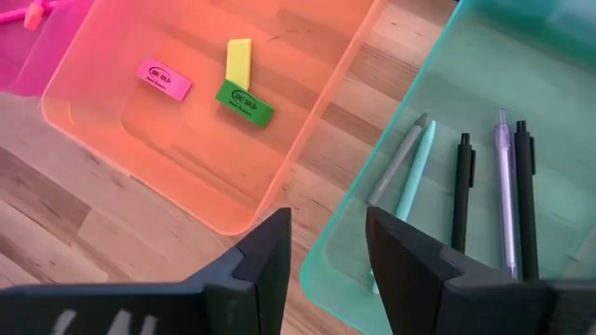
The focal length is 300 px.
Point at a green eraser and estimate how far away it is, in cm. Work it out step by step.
Position in the image: (235, 97)
Endpoints: (221, 88), (270, 119)
Apparent size = √((270 − 221)² + (119 − 88)²) = 58 px
Real size ≈ 4.9 cm
Distance from the camera = focal length × real size ÷ apparent size = 300 × 4.9 ÷ 58 = 25.3 cm
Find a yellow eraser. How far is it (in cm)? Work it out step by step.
Position in the image: (238, 46)
Endpoints: (237, 84), (240, 39)
Apparent size = √((240 − 237)² + (84 − 39)²) = 45 px
Real size ≈ 4.1 cm
Distance from the camera = focal length × real size ÷ apparent size = 300 × 4.1 ÷ 45 = 27.3 cm
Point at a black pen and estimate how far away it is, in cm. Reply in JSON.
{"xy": [467, 154], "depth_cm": 23.7}
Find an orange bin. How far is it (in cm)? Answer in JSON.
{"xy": [214, 161], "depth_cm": 27.2}
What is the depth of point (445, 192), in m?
0.245
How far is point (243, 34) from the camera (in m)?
0.273
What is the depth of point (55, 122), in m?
0.222
